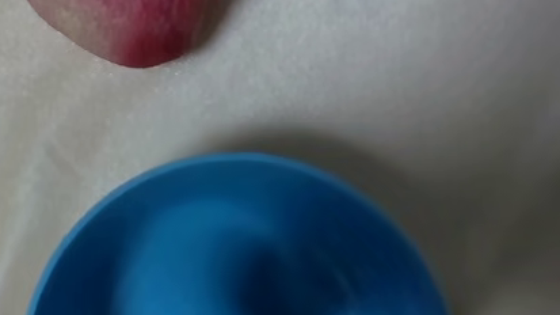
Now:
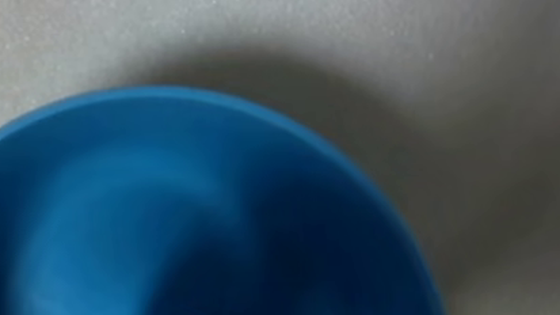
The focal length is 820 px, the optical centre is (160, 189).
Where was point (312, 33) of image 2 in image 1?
[350, 120]
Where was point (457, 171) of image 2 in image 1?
[460, 231]
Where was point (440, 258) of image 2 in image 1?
[446, 299]
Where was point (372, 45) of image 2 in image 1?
[396, 132]
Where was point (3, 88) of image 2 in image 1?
[112, 152]
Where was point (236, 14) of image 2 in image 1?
[293, 103]
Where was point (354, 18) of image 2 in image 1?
[383, 111]
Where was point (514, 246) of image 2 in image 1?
[504, 292]
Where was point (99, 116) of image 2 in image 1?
[200, 174]
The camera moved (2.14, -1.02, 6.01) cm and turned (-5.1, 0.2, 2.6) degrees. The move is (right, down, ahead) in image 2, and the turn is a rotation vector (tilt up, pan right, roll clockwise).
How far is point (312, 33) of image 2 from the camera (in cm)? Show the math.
Same point in image 1: (350, 120)
Lens distortion: small
Corrected for the turn = (350, 120) rotated by (5.1, -0.2, -2.6) degrees = (344, 37)
Disparity in x = 344 - 312 = 32 px
Pixels from centre = 344 - 160 = 184 px
Depth = (focal length · move right - pixels from centre · move ahead) / disparity = (820 · 2.14 - 184 · 6.01) / 32 = (1754.8 - 1105.84) / 32 = 648.96 / 32 = 20.3 cm
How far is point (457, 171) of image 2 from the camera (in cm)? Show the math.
Same point in image 1: (460, 231)
Lens distortion: small
Corrected for the turn = (460, 231) rotated by (5.1, -0.2, -2.6) degrees = (457, 144)
Disparity in y = 144 - 171 = -27 px
Pixels from centre = 144 - 189 = -45 px
Depth = (focal length · move down - pixels from centre · move ahead) / disparity = (820 · (-1.02) - (-45) · 6.01) / (-27) = (-836.4 - (-270.45)) / (-27) = -565.95 / (-27) = 21.0 cm
